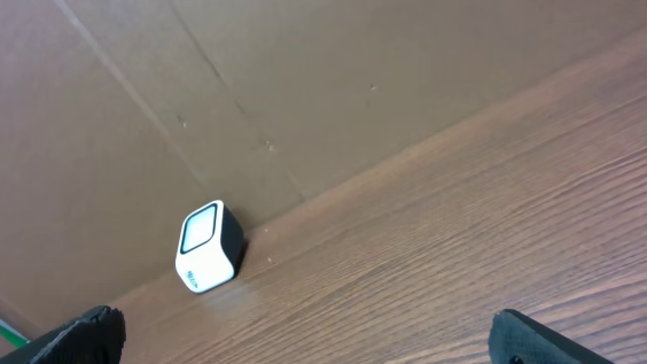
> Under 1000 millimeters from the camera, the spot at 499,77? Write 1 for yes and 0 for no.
1
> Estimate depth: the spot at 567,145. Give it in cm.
40.7 centimeters
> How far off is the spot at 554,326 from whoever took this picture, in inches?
10.0 inches
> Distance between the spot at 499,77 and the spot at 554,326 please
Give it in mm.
410 millimeters
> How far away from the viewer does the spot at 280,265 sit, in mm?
522 millimeters
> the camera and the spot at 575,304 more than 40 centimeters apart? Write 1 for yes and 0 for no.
0
